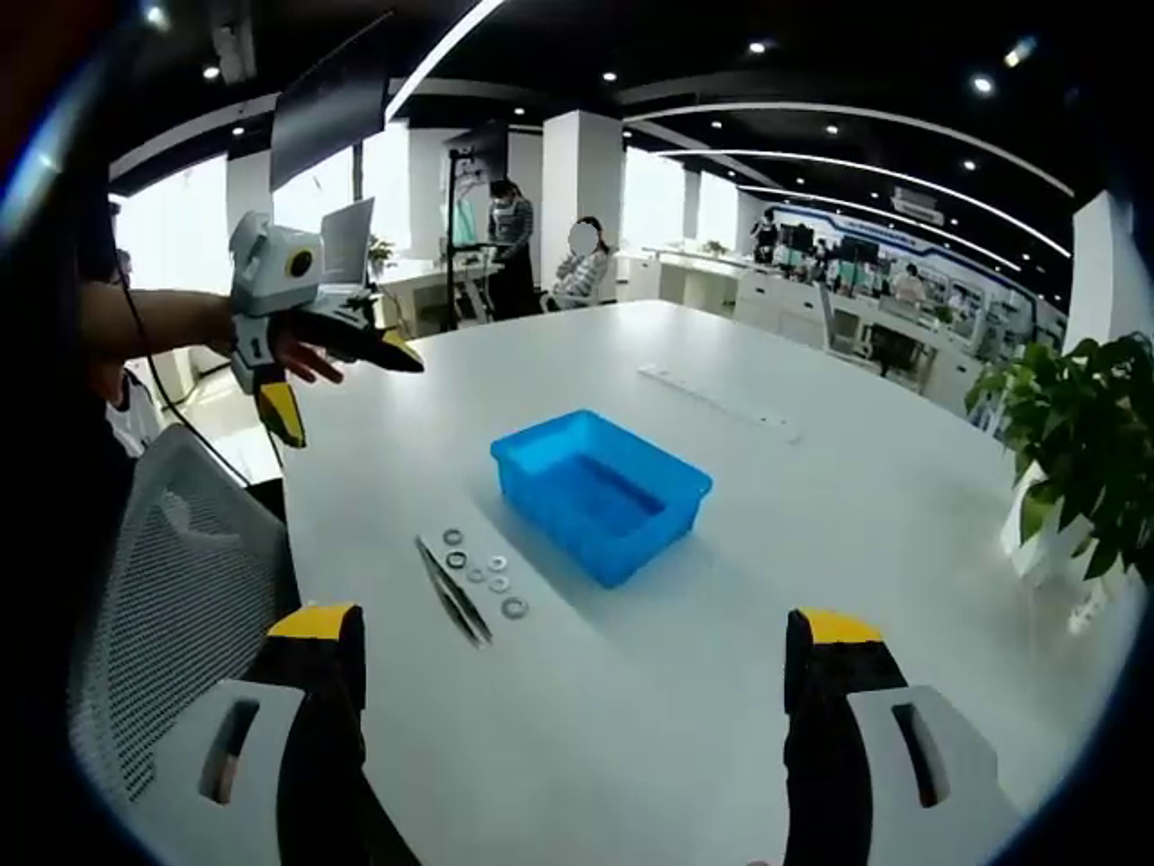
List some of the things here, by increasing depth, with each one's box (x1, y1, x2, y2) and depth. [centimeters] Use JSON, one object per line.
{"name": "metal tweezers", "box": [415, 536, 492, 648], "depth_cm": 25.2}
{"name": "metal washer", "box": [501, 597, 528, 621], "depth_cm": 25.4}
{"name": "blue plastic bin", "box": [490, 410, 712, 588], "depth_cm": 36.3}
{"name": "white plastic strip", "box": [638, 364, 801, 444], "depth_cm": 49.3}
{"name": "computer monitor", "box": [321, 198, 375, 285], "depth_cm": 73.6}
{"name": "computer monitor", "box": [444, 121, 508, 189], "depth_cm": 152.0}
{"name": "green potted plant", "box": [368, 235, 393, 272], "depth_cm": 254.1}

